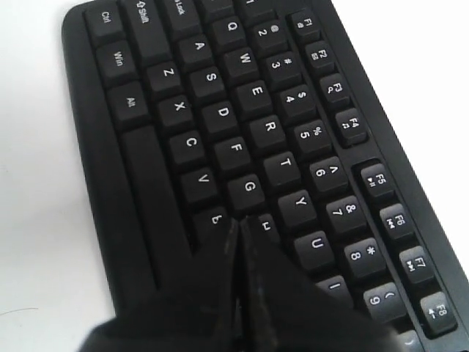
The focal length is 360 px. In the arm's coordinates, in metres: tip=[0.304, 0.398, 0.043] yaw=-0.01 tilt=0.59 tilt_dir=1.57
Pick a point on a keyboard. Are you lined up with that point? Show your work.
Keyboard: pixel (220, 110)
Going straight down, the gripper lands at: (236, 259)
Offset right in the picture ≈ -0.008 m
Offset up in the picture ≈ 0.069 m
Picture right, in the arm's axes = (cos(yaw), sin(yaw)) = (cos(-0.01), sin(-0.01)) = (1.000, -0.010)
Picture up, in the arm's axes = (-sin(yaw), cos(yaw)) = (0.010, 1.000)
Move = offset right × picture right + offset up × picture up = -0.008 × (1.000, -0.010) + 0.069 × (0.010, 1.000) = (-0.007, 0.069) m
Target = tip + move = (0.304, 0.398) + (-0.007, 0.069) = (0.297, 0.467) m
Distance to move = √((-0.007)² + 0.069²) = 0.069 m
Lined up (within 0.02 m)? 0.069 ≥ 0.02, so no
